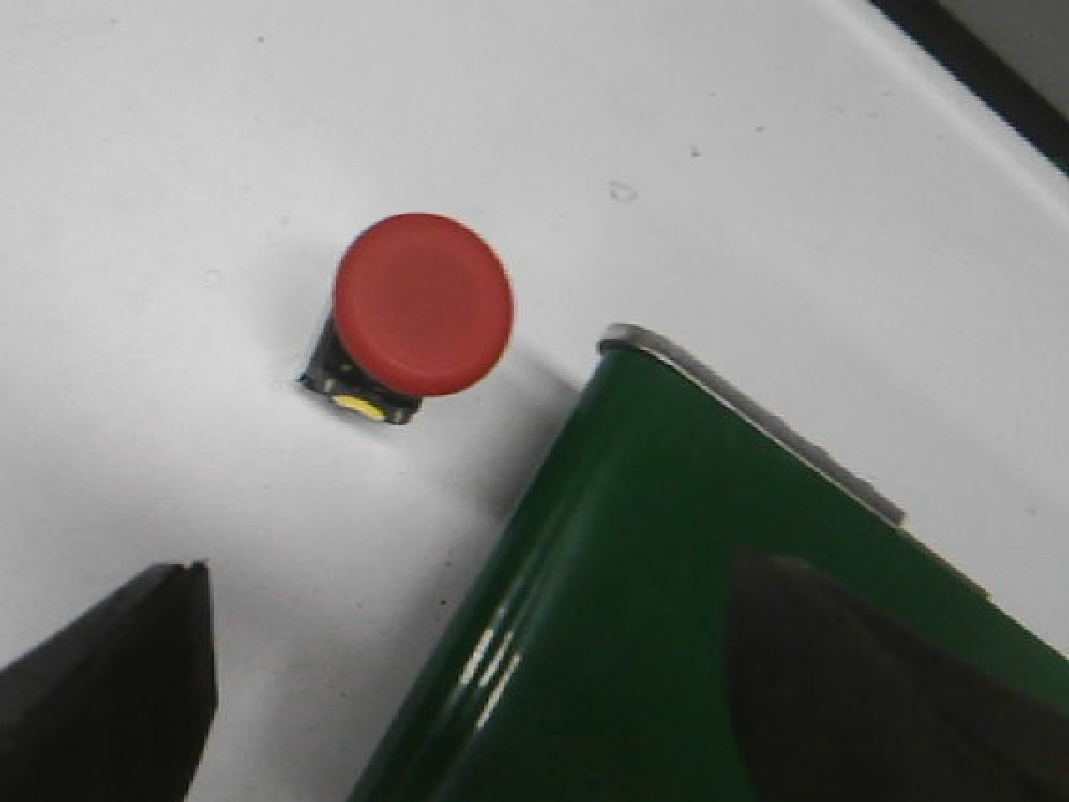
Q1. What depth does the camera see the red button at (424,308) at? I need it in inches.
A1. 7.5 inches

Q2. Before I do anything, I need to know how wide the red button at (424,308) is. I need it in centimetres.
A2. 3.8 centimetres

